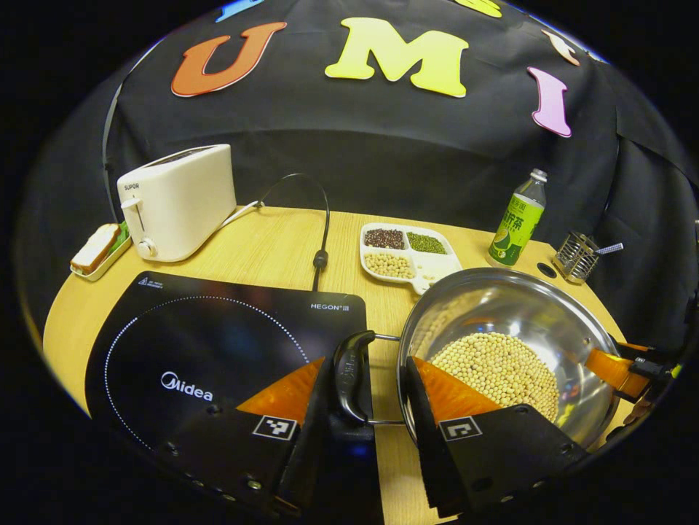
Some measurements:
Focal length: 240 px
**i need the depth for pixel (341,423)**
That's 4.1 inches.

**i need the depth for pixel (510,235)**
That's 12.1 inches.

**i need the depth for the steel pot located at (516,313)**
That's 8.0 inches.

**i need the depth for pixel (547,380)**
That's 5.5 inches.

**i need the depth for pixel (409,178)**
That's 20.2 inches.

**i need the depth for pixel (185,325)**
That's 6.1 inches.

